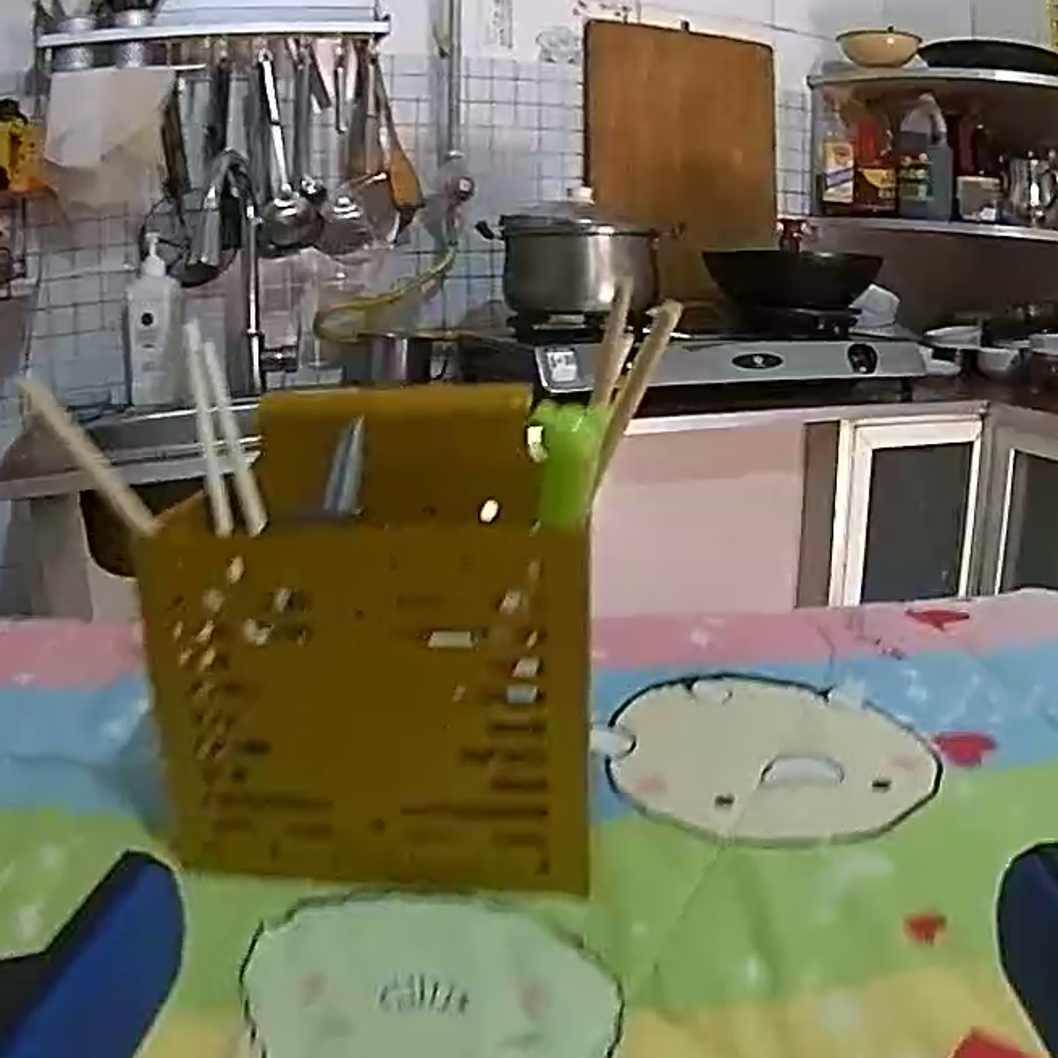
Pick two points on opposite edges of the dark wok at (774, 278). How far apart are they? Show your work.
Actual span ~ 27.5 cm
Edges: (712, 276), (872, 282)
Apparent span = sqrt((872 - 712)**2 + (282 - 276)**2) = 160 px
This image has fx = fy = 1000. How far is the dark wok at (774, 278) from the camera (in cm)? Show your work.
Depth = focal length * actual span / apparent span = 1000 * 27.5 / 160 = 171.9 cm
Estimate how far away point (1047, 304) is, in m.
2.039
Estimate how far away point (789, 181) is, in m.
2.000
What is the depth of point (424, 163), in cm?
166.2
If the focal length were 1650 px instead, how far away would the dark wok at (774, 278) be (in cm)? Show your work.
Depth = focal length * actual span / apparent span = 1650 * 27.5 / 160 = 283.6 cm
